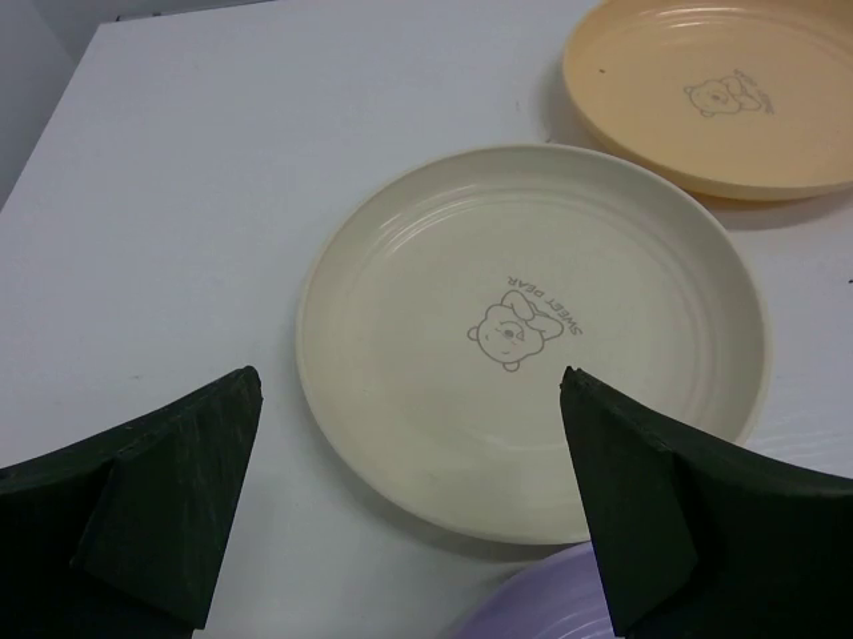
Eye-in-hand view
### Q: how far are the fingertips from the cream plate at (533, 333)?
About 107 mm straight-line.

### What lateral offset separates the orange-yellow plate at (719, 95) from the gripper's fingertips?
Looks like 183 mm to the right.

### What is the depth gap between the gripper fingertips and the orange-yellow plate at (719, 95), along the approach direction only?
It's 223 mm.

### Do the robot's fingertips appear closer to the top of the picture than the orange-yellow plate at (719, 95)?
No.

